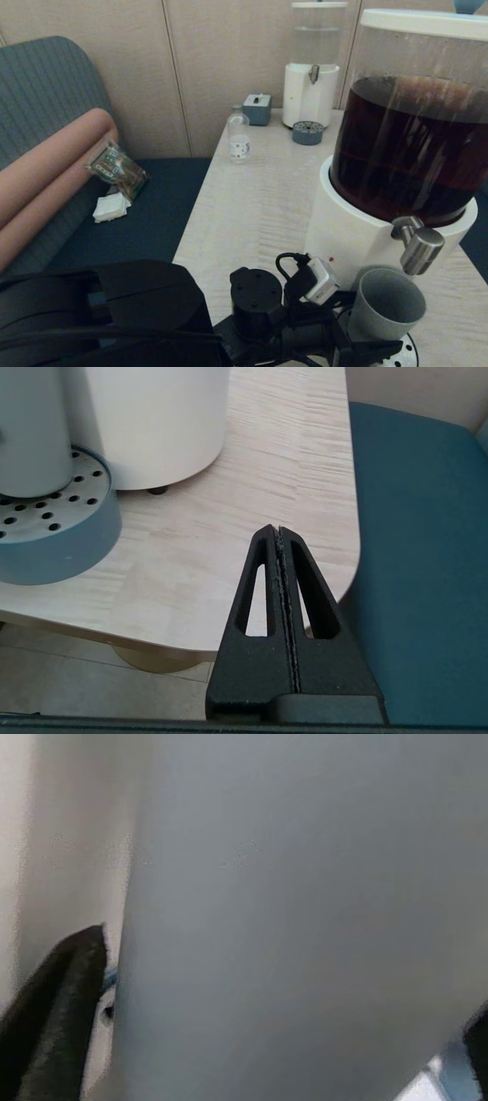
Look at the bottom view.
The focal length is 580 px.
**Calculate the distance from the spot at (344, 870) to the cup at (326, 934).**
around 1.1 cm

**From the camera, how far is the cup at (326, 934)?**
around 7.5 cm

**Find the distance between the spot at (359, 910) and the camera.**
around 7.1 cm

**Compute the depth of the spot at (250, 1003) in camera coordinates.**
around 8.5 cm

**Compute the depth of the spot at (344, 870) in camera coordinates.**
around 6.8 cm

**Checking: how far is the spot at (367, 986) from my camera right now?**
around 7.9 cm

